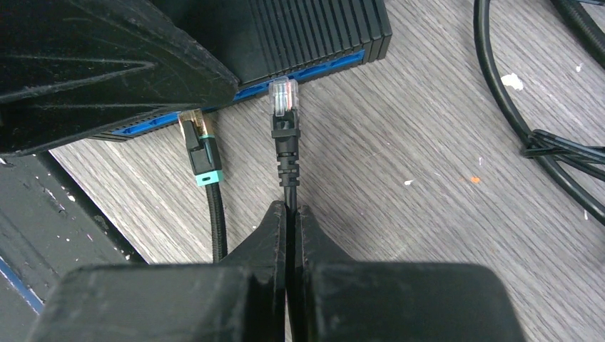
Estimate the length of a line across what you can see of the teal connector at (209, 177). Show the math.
True span ≈ 1.2 cm
Endpoints: (196, 181), (223, 174)
Span in pixels = √((223 − 196)² + (181 − 174)²) = 28 px
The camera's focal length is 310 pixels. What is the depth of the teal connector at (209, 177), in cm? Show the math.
Depth = focal length × true span / span in pixels = 310 × 1.2 / 28 = 13.3 cm
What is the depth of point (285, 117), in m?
0.128
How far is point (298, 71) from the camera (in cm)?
12.7
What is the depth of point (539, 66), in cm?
13.4
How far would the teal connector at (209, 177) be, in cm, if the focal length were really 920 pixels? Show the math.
Depth = focal length × true span / span in pixels = 920 × 1.2 / 28 = 39.4 cm
